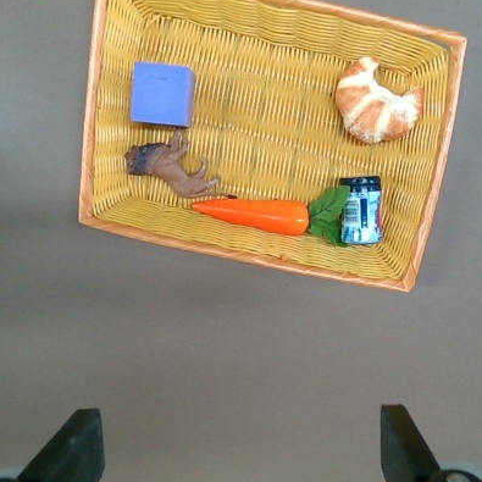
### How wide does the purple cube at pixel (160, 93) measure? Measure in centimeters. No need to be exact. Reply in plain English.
To grasp the purple cube at pixel (160, 93), the gripper must open about 7cm.

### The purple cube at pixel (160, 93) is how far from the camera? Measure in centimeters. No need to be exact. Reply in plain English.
The purple cube at pixel (160, 93) lies at roughly 51cm from the camera.

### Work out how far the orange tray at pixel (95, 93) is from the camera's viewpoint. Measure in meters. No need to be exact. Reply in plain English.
The orange tray at pixel (95, 93) appears at a camera distance of 0.50m.

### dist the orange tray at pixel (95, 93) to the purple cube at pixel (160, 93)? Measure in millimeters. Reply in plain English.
The straight-line distance between the orange tray at pixel (95, 93) and the purple cube at pixel (160, 93) is 68mm.

